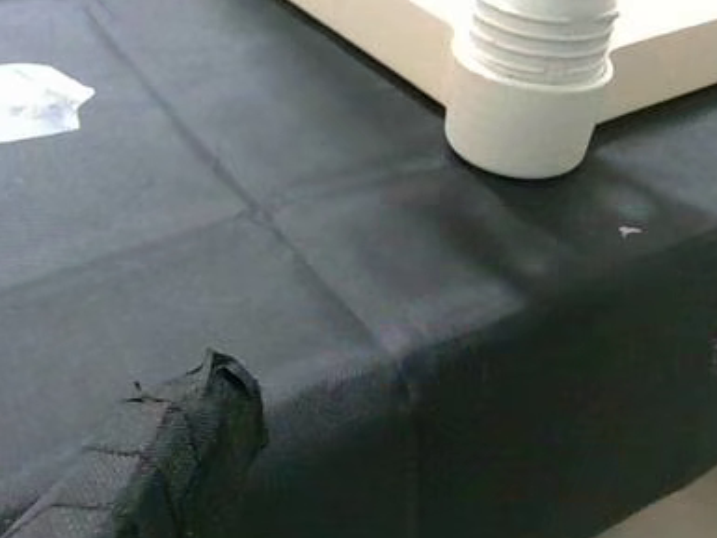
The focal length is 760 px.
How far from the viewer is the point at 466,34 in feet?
0.779

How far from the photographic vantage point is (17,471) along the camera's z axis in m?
0.148

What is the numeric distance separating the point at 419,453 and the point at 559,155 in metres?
0.110

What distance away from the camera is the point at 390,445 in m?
0.183

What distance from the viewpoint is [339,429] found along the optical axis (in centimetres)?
17.4

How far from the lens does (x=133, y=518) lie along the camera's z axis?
7.2cm

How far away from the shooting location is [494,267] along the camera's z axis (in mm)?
206

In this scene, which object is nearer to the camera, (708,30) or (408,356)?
(408,356)

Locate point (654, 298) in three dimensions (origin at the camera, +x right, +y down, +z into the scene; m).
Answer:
(0.089, 0.009, 0.218)

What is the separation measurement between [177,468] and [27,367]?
0.101m

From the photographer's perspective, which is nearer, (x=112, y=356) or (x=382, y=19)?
(x=112, y=356)

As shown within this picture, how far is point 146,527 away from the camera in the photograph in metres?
0.074

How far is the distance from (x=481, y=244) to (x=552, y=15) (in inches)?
2.74

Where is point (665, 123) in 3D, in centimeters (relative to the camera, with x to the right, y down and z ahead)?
(11.7, -5.6, 27.7)

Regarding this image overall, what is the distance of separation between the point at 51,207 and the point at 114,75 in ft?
0.257

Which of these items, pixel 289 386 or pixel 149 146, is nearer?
pixel 289 386

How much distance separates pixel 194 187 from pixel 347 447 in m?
0.092

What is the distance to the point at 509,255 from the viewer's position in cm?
21.0

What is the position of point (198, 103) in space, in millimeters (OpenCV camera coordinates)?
(-53, -56, 262)

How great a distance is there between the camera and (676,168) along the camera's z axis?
0.832 feet

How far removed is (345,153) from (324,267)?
5.8cm
